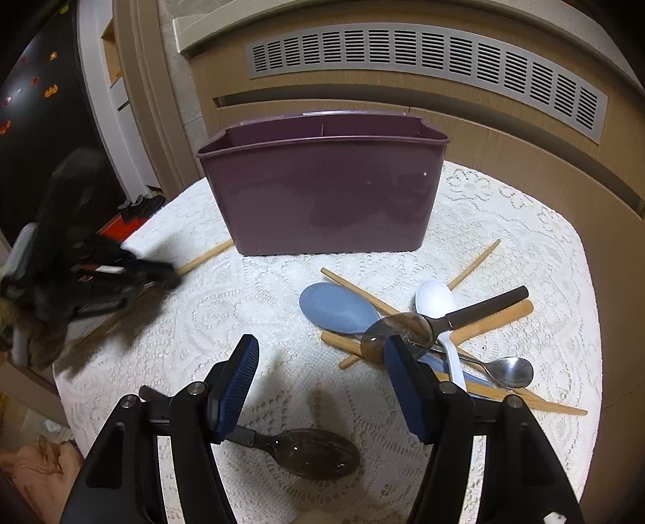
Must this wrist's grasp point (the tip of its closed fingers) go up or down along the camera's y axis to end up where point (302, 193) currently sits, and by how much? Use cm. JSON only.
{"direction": "up", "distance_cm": 9.4}

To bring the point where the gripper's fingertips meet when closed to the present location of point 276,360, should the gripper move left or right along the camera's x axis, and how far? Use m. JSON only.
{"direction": "left", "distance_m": 0.032}

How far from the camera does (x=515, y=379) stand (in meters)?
0.113

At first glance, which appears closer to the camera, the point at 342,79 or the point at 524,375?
the point at 524,375

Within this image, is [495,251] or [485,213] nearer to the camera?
[495,251]

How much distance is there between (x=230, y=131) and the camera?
0.196m

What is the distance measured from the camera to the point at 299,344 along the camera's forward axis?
167 mm

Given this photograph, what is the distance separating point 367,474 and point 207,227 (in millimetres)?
284

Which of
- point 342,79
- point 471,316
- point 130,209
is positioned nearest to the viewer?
point 471,316

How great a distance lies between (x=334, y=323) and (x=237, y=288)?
0.094 m

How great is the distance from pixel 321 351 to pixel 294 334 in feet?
0.076

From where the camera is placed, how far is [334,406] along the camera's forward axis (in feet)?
0.449

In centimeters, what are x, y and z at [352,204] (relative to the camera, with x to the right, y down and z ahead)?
(2.3, -5.1, 18.0)

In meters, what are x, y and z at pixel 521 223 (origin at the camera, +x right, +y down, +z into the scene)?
(0.248, -0.063, 0.230)

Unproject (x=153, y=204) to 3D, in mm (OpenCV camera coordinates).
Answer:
(-1134, -463, 1351)

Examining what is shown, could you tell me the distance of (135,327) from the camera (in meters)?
0.182

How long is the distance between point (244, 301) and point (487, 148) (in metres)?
0.358

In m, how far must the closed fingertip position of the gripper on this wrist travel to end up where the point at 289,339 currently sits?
0.048

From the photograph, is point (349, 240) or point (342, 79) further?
point (342, 79)

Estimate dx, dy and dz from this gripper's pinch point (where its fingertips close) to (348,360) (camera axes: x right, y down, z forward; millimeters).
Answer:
(16, 19, 23)

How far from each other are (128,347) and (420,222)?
0.917 feet

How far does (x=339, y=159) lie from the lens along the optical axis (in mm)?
150

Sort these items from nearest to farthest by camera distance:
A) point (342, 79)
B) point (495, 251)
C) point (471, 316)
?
point (471, 316) < point (495, 251) < point (342, 79)

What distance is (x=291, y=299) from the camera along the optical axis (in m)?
0.193

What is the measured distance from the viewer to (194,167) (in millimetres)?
540

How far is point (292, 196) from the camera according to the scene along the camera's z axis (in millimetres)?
174

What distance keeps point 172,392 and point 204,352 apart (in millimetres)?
42
